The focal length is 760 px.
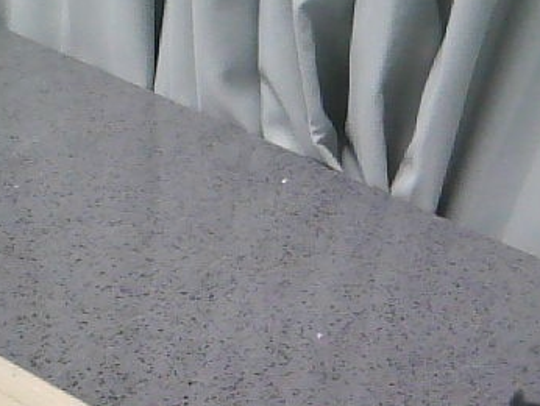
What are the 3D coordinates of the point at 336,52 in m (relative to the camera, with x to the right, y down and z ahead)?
(0.051, -0.114, 0.590)

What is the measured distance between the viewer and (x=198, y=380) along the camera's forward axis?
16.04 inches

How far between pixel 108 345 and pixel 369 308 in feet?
0.535

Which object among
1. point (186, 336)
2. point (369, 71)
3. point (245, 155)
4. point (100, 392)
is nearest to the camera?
point (100, 392)

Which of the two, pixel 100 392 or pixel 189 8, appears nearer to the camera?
pixel 100 392

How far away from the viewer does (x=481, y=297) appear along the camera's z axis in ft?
1.658

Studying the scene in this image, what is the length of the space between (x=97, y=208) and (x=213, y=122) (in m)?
0.172

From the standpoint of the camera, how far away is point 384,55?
549 millimetres

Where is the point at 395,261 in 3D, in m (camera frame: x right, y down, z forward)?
(0.088, 0.041, 0.529)

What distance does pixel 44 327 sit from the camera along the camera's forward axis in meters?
0.428

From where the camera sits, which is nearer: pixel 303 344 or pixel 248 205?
pixel 303 344

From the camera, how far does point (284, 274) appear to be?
1.642 feet

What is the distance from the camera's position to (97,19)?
72.0 centimetres

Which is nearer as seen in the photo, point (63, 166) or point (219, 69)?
point (63, 166)

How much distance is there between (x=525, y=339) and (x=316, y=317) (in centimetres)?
13.4

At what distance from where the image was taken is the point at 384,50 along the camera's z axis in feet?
1.795

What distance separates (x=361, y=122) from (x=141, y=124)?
19.0 cm

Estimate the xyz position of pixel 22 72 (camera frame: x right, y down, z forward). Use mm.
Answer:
(-220, -115, 709)

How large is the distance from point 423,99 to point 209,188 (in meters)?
0.172

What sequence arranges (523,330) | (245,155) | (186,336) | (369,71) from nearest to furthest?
1. (186,336)
2. (523,330)
3. (369,71)
4. (245,155)

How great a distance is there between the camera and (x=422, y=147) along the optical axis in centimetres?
57.2

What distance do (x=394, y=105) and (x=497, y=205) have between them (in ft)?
0.369

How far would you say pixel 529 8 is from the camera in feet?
1.696
